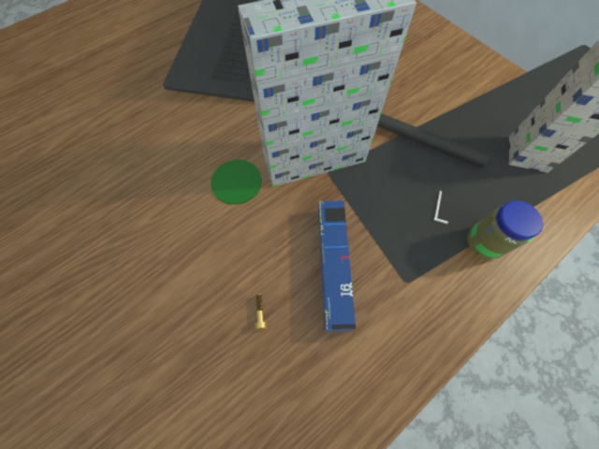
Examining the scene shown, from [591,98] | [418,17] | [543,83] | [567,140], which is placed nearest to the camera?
[591,98]

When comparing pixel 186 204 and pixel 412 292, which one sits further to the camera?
pixel 186 204

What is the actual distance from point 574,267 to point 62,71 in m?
1.983

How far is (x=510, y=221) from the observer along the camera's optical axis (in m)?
0.443

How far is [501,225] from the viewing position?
0.448 metres

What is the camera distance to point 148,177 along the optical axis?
1.936ft

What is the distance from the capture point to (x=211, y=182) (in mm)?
580

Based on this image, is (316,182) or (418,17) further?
(418,17)

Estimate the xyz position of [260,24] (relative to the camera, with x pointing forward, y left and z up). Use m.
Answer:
(0.322, 0.039, 0.201)

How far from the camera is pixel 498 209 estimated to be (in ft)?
1.543

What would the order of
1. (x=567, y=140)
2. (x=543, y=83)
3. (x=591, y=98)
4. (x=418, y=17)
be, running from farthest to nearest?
1. (x=418, y=17)
2. (x=543, y=83)
3. (x=567, y=140)
4. (x=591, y=98)

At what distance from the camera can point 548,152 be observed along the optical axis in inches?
21.55

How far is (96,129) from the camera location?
634 mm

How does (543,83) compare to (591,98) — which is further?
(543,83)

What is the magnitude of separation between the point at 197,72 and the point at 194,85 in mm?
37

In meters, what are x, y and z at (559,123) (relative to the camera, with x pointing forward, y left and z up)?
(0.490, -0.398, 0.156)

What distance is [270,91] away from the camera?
0.380 m

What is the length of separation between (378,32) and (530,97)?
0.500 meters

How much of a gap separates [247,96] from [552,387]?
5.060 ft

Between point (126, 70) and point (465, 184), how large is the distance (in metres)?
0.737

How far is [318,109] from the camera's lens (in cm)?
43.5

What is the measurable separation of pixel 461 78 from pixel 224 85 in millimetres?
506

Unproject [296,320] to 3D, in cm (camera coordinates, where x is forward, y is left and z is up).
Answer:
(48.8, 0.5, -14.6)
